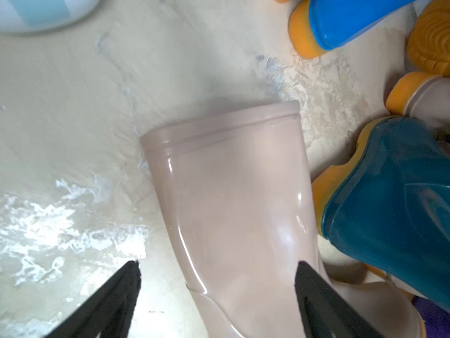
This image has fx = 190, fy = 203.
> How far does the hand have to reach forward to get level with the teal boot at (405, 213) in cm?
7cm.
> Please report the left/right offset of the teal boot at (405, 213) from the gripper. [cm]
Right 16cm.
